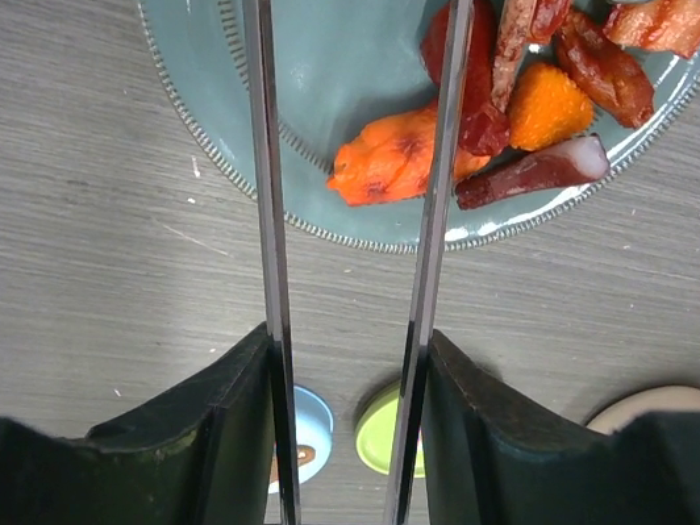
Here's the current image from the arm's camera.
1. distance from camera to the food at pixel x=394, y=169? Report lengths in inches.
Roughly 8 in.
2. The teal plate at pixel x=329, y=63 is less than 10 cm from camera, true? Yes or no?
no
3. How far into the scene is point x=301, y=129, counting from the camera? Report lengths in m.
Its depth is about 0.21 m.
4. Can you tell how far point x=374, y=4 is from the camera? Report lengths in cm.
Approximately 18 cm.
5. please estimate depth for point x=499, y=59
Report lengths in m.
Approximately 0.18 m.
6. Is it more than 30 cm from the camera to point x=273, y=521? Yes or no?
yes
